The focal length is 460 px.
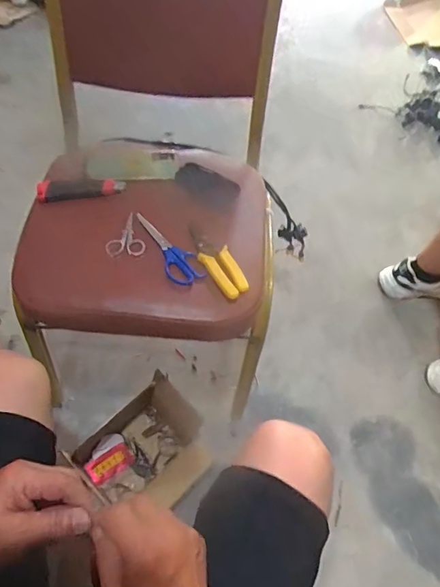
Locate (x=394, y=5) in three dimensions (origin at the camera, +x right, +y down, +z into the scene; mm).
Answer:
(800, -1325, 2113)

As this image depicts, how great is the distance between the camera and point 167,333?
0.690 metres

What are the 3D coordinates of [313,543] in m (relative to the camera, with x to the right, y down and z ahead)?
(0.108, 0.289, 0.530)

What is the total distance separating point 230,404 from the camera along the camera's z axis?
100.9 centimetres

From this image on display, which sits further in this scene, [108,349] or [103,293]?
[108,349]

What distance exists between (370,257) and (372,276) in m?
0.054

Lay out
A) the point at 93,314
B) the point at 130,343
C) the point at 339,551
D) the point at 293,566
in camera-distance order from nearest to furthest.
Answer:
the point at 293,566
the point at 93,314
the point at 339,551
the point at 130,343

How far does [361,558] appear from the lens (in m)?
0.899

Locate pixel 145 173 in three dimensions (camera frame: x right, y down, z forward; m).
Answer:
(-0.131, -0.209, 0.805)

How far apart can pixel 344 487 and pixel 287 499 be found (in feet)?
1.747

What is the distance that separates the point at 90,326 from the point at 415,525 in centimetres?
75.7

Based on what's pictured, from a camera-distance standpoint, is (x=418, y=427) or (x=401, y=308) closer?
(x=418, y=427)

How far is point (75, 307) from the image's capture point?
0.659 metres

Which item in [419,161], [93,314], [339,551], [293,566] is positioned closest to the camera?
[293,566]

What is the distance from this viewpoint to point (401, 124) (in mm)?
1664

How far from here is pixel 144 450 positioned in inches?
38.35

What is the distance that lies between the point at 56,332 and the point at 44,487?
74.3 cm

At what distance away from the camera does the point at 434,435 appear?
1.086 meters

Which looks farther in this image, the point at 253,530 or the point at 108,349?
the point at 108,349

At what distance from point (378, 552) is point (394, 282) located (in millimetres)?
661

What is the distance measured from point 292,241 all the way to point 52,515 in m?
0.766

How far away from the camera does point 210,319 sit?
2.173ft

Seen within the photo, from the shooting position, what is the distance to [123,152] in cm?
82.5
